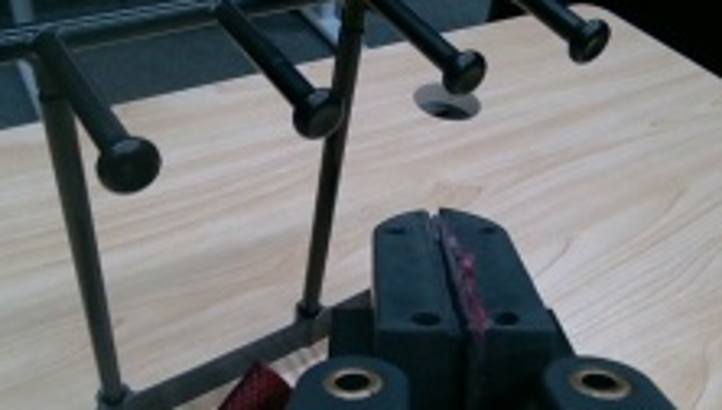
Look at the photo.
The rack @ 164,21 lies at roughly 0.176 m from the camera.
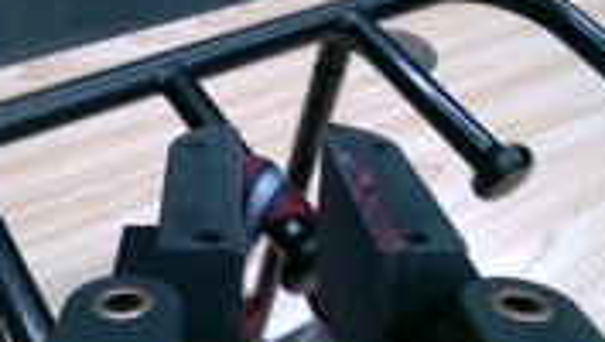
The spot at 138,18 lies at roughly 1.489 m from the camera.
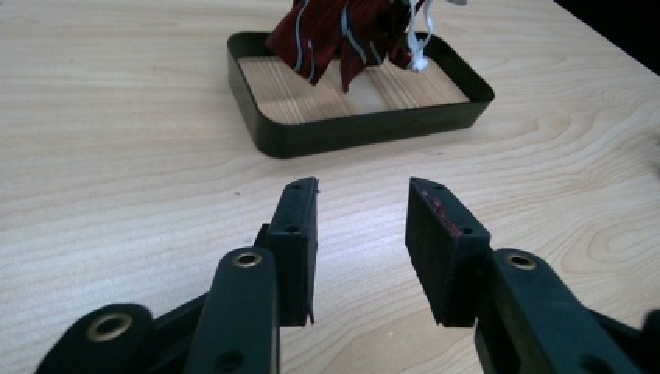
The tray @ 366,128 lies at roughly 0.227 m from the camera.
